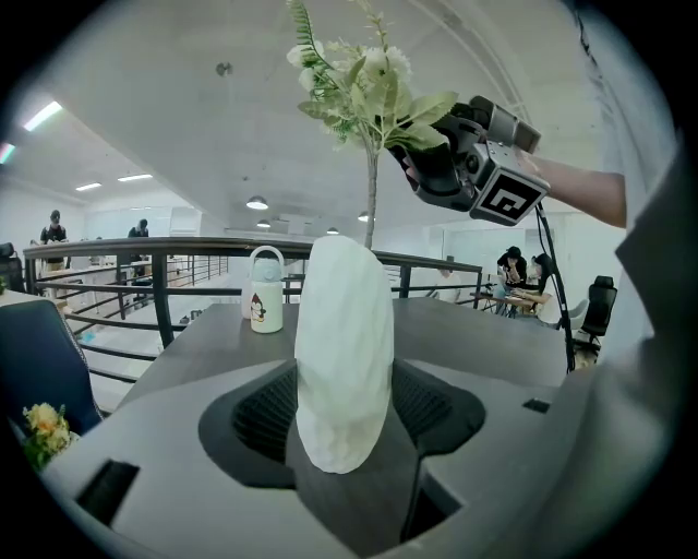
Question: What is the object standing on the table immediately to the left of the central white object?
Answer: It is a pale bottle with a lid, a carrying loop and a cartoon picture on its side.

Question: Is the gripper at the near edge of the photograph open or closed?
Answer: It appears closed on the white object.

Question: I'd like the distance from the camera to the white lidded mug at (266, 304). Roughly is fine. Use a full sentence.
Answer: The white lidded mug at (266, 304) appears at a camera distance of 372 mm.

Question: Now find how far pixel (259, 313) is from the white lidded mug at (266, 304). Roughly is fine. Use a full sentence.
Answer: The distance of the white lidded mug at (266, 304) from pixel (259, 313) is about 32 mm.

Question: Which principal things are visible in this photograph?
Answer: The photograph shows a white vase, artificial-looking flowers, a lidded bottle, a dark table, a railing, chairs, several people and a hand-held device.

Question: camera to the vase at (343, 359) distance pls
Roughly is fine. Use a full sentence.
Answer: The photo places the vase at (343, 359) at a depth of 85 mm.

